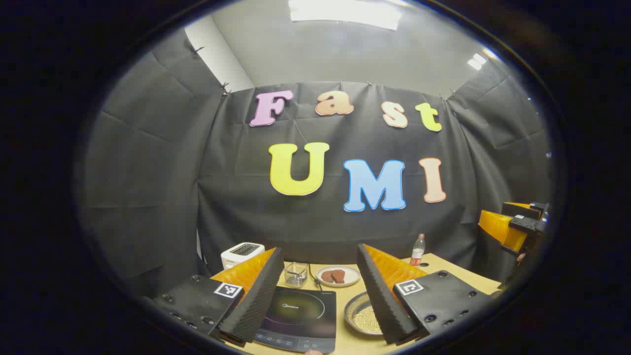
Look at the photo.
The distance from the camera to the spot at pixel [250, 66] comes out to 1766mm.
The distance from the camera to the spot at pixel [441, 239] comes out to 747mm.
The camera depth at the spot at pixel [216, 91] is 971mm.
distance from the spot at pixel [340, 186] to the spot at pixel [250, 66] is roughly 2608mm
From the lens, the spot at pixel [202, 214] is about 842mm away.
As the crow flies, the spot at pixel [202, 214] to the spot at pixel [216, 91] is 1151mm.
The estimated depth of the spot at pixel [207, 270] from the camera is 733mm.
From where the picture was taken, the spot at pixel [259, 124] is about 976mm away.
